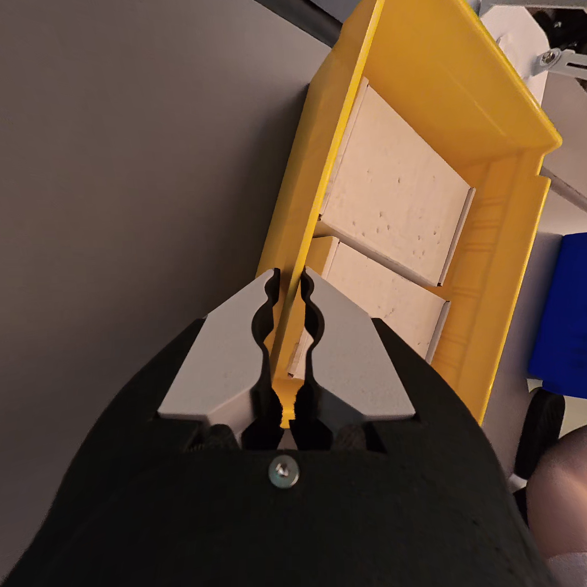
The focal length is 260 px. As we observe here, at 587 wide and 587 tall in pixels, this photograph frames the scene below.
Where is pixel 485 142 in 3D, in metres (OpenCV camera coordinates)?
(0.177, -0.139, 0.237)

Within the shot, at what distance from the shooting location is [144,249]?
0.181m

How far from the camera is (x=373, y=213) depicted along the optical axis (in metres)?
0.190

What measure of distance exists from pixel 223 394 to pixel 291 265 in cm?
7.8

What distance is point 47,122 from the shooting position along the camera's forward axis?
0.151 metres

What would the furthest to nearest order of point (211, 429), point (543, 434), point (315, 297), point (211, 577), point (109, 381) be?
point (543, 434)
point (109, 381)
point (315, 297)
point (211, 429)
point (211, 577)

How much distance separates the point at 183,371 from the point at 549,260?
0.637m

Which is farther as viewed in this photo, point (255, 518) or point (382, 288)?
point (382, 288)

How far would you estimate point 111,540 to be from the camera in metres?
0.042

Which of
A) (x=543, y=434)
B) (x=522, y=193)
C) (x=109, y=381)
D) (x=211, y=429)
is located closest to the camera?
(x=211, y=429)

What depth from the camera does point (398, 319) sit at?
221 millimetres

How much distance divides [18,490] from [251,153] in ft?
0.933

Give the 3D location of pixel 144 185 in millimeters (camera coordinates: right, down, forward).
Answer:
(-103, -75, 177)

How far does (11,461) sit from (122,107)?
23.8 centimetres

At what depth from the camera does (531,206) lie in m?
0.219

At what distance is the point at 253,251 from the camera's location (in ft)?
0.714

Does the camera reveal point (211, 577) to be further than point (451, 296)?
No

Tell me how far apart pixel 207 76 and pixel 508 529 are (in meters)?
0.263

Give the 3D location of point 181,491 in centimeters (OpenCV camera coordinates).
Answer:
(-2.1, 3.7, 4.8)

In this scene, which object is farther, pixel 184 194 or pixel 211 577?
pixel 184 194

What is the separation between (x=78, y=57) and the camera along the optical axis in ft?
0.501

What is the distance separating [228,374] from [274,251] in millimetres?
113

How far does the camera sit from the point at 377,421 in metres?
0.063
